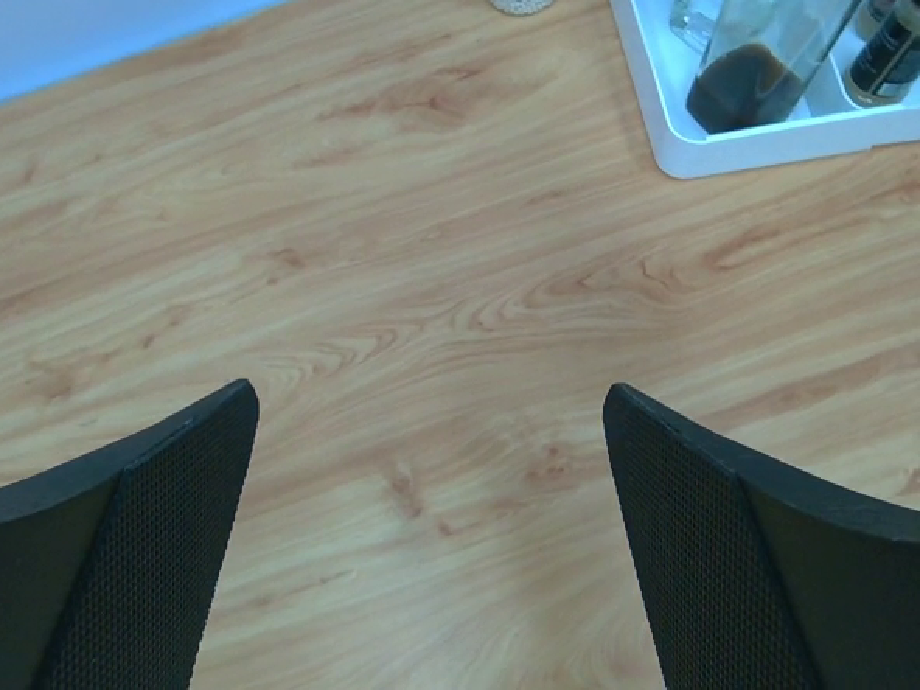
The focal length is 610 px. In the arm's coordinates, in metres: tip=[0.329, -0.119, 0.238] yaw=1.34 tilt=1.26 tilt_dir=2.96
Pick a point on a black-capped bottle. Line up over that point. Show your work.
Black-capped bottle: pixel (880, 76)
Spot straight below the gripper: (489, 504)
Gap right in the image ≈ 0.254 m
Gap up in the image ≈ 0.247 m
Image right, in the arm's axes = (cos(yaw), sin(yaw)) = (cos(1.34), sin(1.34)) = (0.229, 0.973)
Image up, in the arm's axes = (-sin(yaw), cos(yaw)) = (-0.973, 0.229)
Move = gap right · image right + gap up · image up = 0.254 · (0.229, 0.973) + 0.247 · (-0.973, 0.229) = (-0.182, 0.304) m
Target = tip + move = (0.329, -0.119) + (-0.182, 0.304) = (0.147, 0.185) m
Distance to move = √((-0.182)² + 0.304²) = 0.354 m
Lined up already (within 0.02 m)? 0.354 ≥ 0.02, so no
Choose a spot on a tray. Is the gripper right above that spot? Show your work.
Tray: pixel (829, 126)
Spot straight below the gripper: (489, 504)
Gap right in the image ≈ 0.216 m
Gap up in the image ≈ 0.212 m
Image right, in the arm's axes = (cos(yaw), sin(yaw)) = (cos(1.34), sin(1.34)) = (0.229, 0.973)
Image up, in the arm's axes = (-sin(yaw), cos(yaw)) = (-0.973, 0.229)
Move = gap right · image right + gap up · image up = 0.216 · (0.229, 0.973) + 0.212 · (-0.973, 0.229) = (-0.157, 0.259) m
Target = tip + move = (0.329, -0.119) + (-0.157, 0.259) = (0.172, 0.140) m
Distance to move = √((-0.157)² + 0.259²) = 0.303 m
Lined up (within 0.02 m)? 0.303 ≥ 0.02, so no
